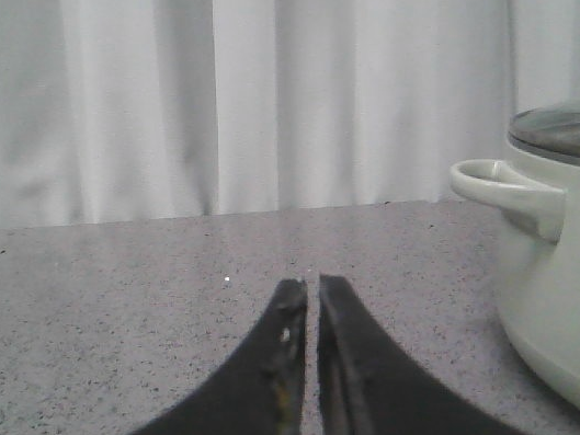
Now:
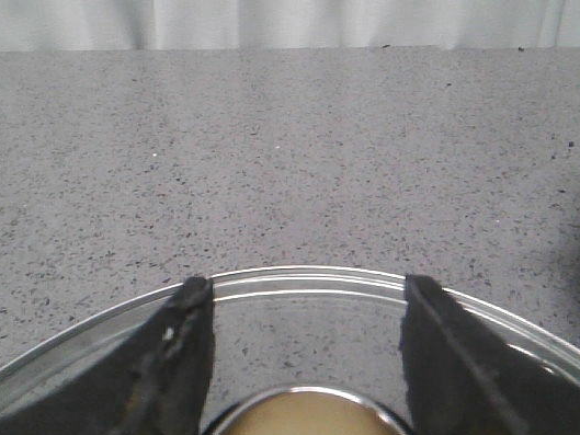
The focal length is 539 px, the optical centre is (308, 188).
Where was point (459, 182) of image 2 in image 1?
[432, 285]
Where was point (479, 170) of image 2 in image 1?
[447, 277]
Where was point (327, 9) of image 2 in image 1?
[341, 179]
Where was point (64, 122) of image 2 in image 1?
[163, 263]
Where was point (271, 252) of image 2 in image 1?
hidden
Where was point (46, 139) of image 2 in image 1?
[154, 274]
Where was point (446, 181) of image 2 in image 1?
[423, 284]
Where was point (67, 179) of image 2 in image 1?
[173, 295]
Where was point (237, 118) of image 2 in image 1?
[280, 255]
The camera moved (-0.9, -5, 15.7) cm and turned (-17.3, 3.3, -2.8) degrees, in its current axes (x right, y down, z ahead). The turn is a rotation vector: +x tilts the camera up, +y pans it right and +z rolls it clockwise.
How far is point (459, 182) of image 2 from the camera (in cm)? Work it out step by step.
In image 1: (432, 285)
Lens distortion: small
Without the rotation = (432, 285) rotated by (17.3, -3.3, 2.8) degrees = (398, 126)
Parallax in x = 398 - 459 = -61 px
Pixels from centre = 398 - 308 = 90 px
Depth = (focal length · move right - pixels from centre · move ahead) / parallax = (539 · (-0.9) - 90 · 15.7) / (-61) = (-485.1 - 1413) / (-61) = -1898.1 / (-61) = 31.1 cm
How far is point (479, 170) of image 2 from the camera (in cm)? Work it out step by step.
In image 1: (447, 277)
Lens distortion: small
Without the rotation = (447, 277) rotated by (17.3, -3.3, 2.8) degrees = (413, 119)
Parallax in x = 413 - 479 = -66 px
Pixels from centre = 413 - 308 = 105 px
Depth = (focal length · move right - pixels from centre · move ahead) / parallax = (539 · (-0.9) - 105 · 15.7) / (-66) = (-485.1 - 1648.5) / (-66) = -2133.6 / (-66) = 32.3 cm
